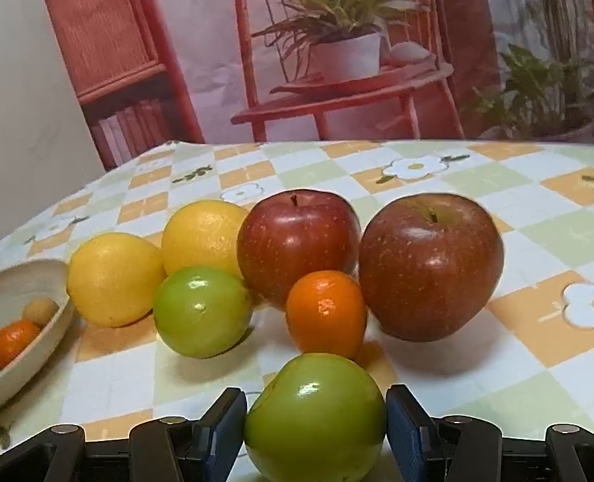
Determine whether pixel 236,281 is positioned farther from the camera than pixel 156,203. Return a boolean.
false
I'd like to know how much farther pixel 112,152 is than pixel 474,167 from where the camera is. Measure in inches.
21.6 inches
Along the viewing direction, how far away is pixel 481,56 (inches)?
37.6 inches
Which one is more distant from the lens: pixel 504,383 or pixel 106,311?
pixel 106,311
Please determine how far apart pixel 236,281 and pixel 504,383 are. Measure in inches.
5.3 inches
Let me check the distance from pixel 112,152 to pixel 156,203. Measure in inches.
20.0 inches
